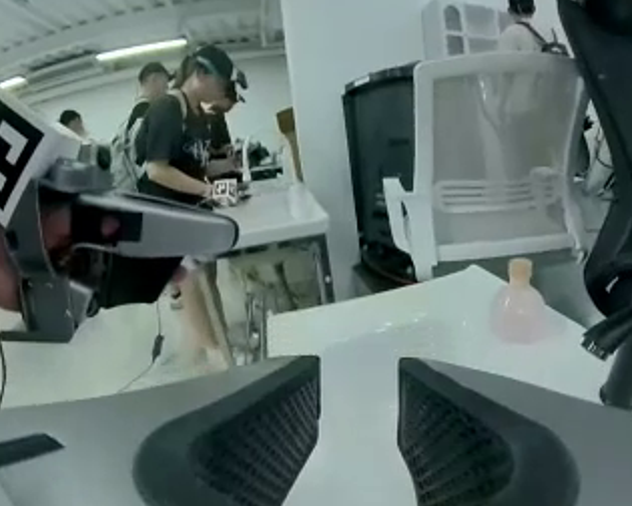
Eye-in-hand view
Assess if the point at <614, 294> is at a larger distance from the camera than the point at <508, 354>. Reply YES or NO.
=> YES
Which is closer to where the photo was taken from, the point at <552, 91> or the point at <376, 191>? Reply in plain English.
=> The point at <552, 91> is nearer the lens.
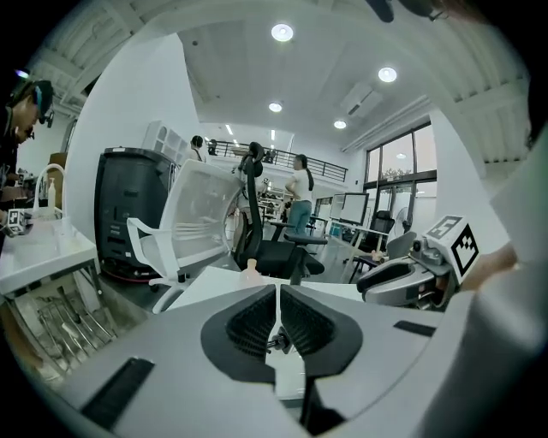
Assess if the point at <351, 189> is at a larger distance from the camera than the point at <187, 180>. Reply YES or NO.
=> YES
Which is closer to where the photo was taken from, the point at <198, 190> or the point at <206, 115>? Reply in plain English.
=> The point at <198, 190> is nearer the lens.
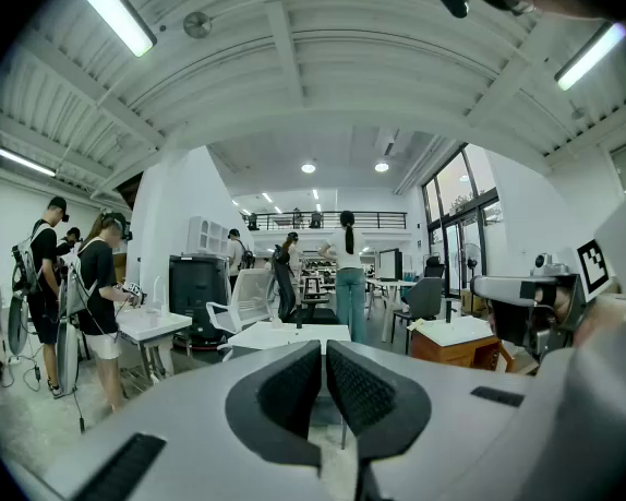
Assess if the point at <377, 187> is at a larger distance from the camera than the point at <286, 341>. Reply YES or NO.
=> YES
Which is closer to where the photo was taken from, the point at <414, 179> or the point at <206, 197>? Reply in plain English.
=> The point at <206, 197> is nearer the lens.
